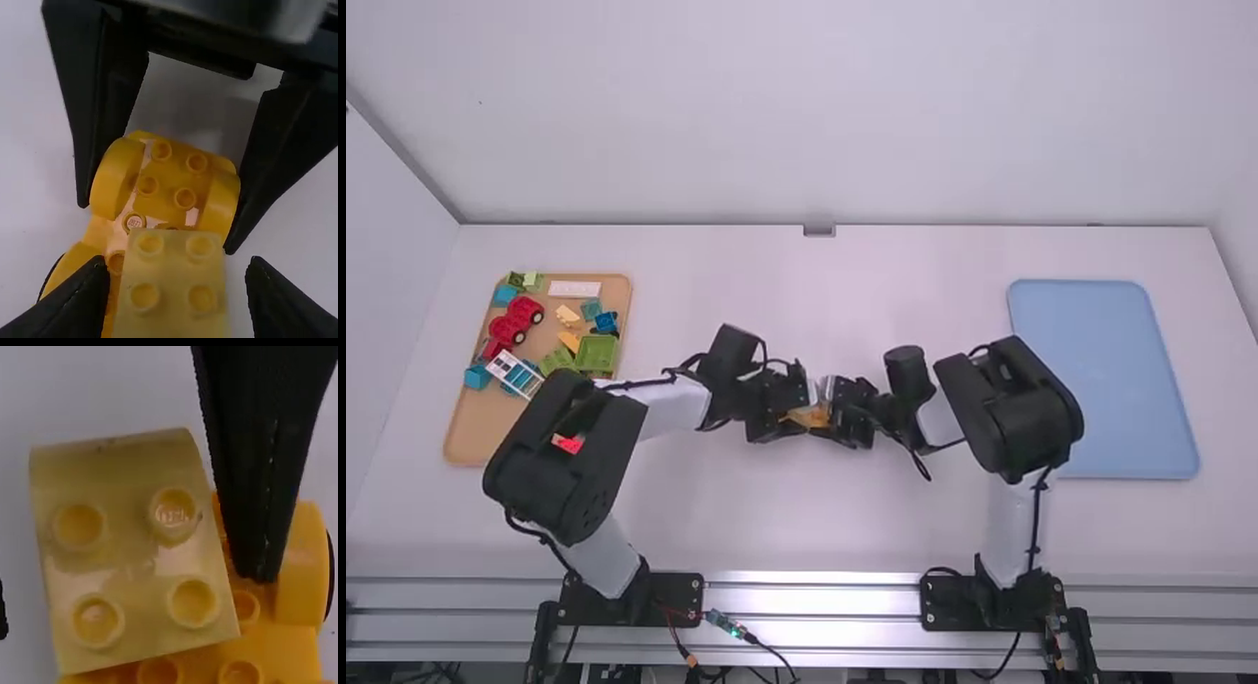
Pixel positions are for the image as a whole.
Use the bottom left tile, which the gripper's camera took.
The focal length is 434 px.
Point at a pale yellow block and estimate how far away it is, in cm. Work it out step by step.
Position in the image: (123, 581)
Endpoints: (105, 439), (150, 655)
Size in pixels = √((150 - 105)² + (655 - 439)²) = 221 px
True size ≈ 4.1 cm
Distance = focal length · true size / size in pixels = 434 · 4.1 / 221 = 8.1 cm
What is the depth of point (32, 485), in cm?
8.0
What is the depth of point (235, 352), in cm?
6.3
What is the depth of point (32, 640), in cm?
11.9
